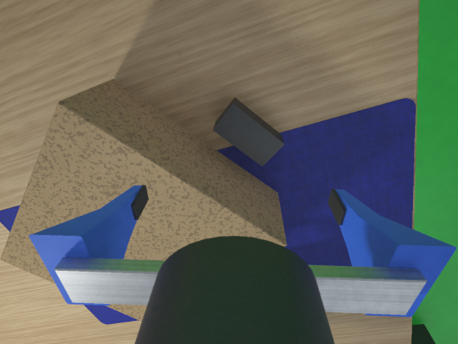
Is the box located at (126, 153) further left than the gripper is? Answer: Yes
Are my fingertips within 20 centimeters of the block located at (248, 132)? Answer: Yes
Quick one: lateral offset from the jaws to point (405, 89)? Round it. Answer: 14 centimeters right
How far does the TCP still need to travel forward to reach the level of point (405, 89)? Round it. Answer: 11 centimeters
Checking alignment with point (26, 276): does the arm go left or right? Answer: Left
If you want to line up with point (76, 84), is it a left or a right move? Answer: Left
